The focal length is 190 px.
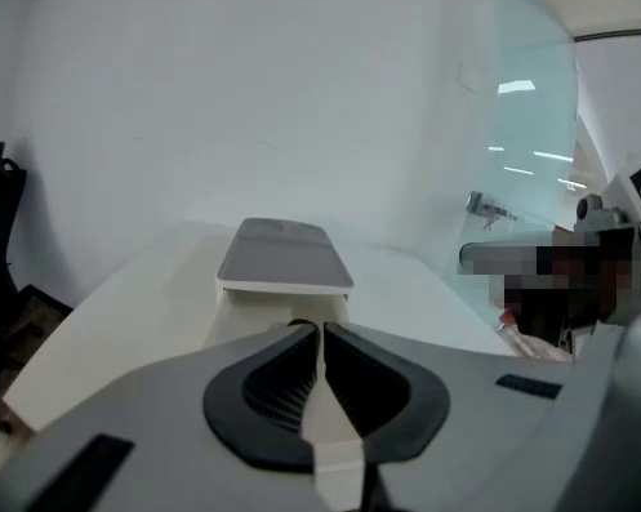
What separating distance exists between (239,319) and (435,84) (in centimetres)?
78.7

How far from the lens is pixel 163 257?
0.42m

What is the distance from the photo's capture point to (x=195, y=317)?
0.29 metres

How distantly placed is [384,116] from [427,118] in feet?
0.49

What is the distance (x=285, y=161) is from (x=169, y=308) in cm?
44.7

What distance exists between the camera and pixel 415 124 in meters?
0.48

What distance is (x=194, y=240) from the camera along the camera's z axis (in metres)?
0.49

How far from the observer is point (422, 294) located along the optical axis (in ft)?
1.51

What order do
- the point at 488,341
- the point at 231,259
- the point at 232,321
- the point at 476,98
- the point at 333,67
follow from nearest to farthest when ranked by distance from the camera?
1. the point at 232,321
2. the point at 231,259
3. the point at 488,341
4. the point at 333,67
5. the point at 476,98

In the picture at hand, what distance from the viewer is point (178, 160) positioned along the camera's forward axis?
1.471 feet

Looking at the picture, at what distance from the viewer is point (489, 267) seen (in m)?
0.14

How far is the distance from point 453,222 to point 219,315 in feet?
2.53

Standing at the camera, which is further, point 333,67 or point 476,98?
point 476,98

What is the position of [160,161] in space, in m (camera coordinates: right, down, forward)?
(-0.479, -0.266, 0.439)

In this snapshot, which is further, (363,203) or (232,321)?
(363,203)

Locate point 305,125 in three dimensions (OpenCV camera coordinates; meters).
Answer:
(-0.042, -0.351, 0.455)

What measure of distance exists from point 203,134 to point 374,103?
1.624 ft

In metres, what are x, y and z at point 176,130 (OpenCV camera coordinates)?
(-0.414, -0.343, 0.407)

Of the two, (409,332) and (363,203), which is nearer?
(409,332)

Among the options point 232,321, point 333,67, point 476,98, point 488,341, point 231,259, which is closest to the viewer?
point 232,321

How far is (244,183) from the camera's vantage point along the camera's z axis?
510 mm

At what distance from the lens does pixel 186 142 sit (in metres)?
0.43

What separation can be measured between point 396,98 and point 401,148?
0.503 feet
